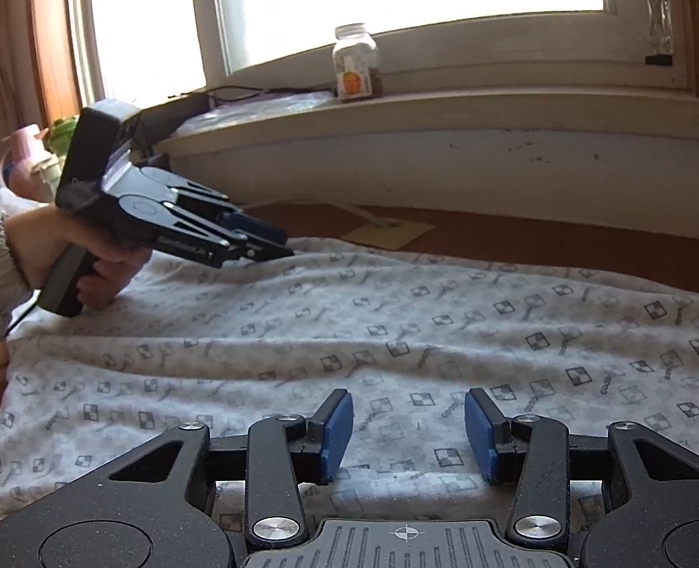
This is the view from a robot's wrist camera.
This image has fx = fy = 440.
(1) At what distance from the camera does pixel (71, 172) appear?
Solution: 26.4 centimetres
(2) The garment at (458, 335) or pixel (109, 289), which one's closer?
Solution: the garment at (458, 335)
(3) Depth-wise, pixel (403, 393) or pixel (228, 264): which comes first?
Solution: pixel (403, 393)
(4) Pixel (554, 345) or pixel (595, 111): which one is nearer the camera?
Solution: pixel (554, 345)
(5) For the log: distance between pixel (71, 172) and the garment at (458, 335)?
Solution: 27.8 centimetres
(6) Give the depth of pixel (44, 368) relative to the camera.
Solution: 25.0 centimetres
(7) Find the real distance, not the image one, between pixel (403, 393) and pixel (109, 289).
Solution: 26.6 centimetres
